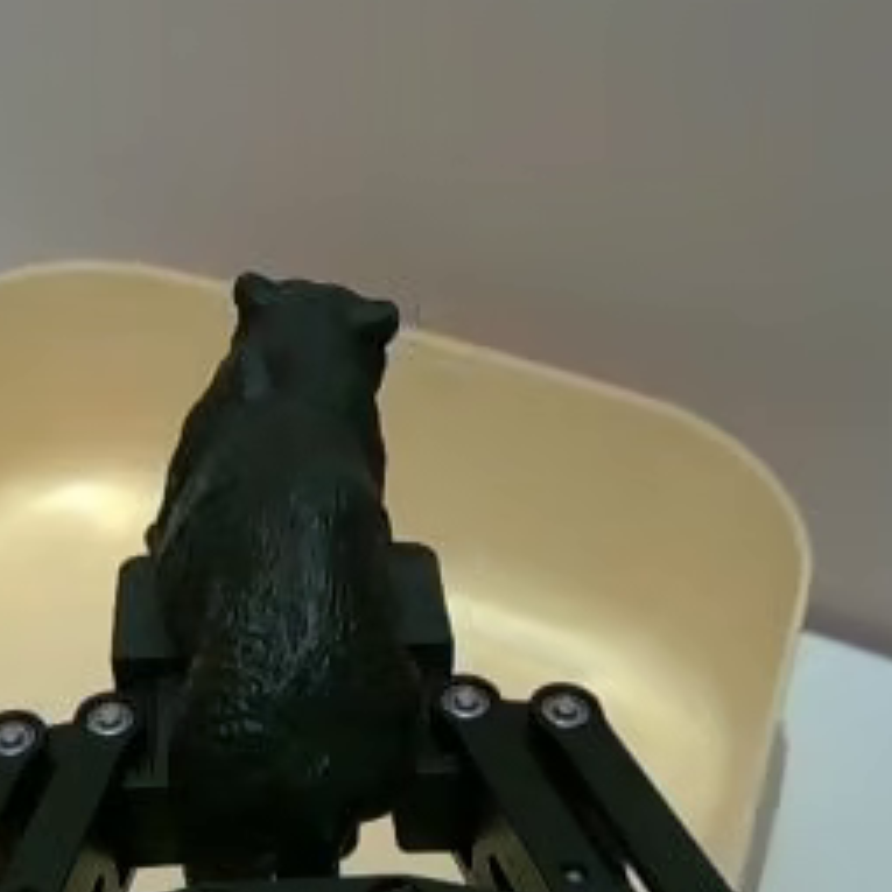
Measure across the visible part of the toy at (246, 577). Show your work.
Actual size ≈ 2.6 cm
Endpoints: (160, 584), (390, 567)
Size in the image = √((390 − 160)² + (584 − 567)²) = 231 px
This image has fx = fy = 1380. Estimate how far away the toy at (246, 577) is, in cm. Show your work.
Depth = focal length × actual size / size in the image = 1380 × 2.6 / 231 = 15.5 cm
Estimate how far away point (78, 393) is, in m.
0.421
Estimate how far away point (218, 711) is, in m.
0.142
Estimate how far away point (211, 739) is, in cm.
14.1
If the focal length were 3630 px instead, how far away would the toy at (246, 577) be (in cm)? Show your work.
Depth = focal length × actual size / size in the image = 3630 × 2.6 / 231 = 40.9 cm
